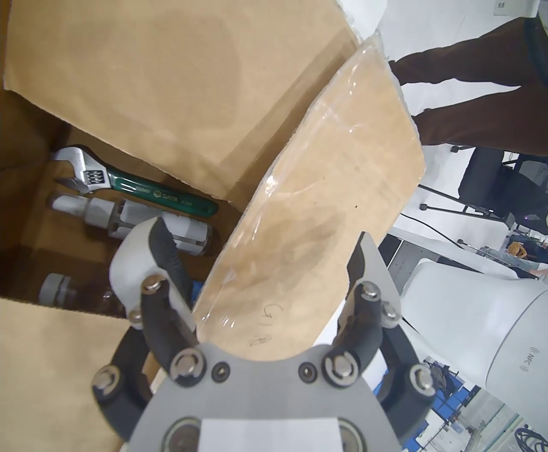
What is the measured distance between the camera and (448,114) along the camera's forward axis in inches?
27.30

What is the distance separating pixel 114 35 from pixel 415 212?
1981 mm

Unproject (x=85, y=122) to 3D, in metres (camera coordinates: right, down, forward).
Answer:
(-0.093, -0.055, 0.099)

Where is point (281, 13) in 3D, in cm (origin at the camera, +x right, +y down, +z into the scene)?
(0.7, -9.5, 8.4)

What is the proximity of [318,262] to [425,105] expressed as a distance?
1688mm

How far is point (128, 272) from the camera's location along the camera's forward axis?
83mm

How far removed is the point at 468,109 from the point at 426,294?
2.200 ft

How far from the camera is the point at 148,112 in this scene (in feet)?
0.333

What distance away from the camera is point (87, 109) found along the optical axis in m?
0.095

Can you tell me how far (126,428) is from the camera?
5.4 centimetres

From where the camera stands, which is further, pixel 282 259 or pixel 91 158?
pixel 91 158

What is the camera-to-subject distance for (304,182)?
113 millimetres

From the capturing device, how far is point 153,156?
0.117 m

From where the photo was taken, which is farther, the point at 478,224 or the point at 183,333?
the point at 478,224

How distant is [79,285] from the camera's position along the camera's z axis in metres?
0.189

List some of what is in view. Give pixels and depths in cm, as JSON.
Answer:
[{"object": "steel wrench", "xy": [141, 186], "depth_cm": 20.8}, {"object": "grey-white cylinder", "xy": [128, 215], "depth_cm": 19.4}]

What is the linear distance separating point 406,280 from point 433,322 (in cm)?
32.7
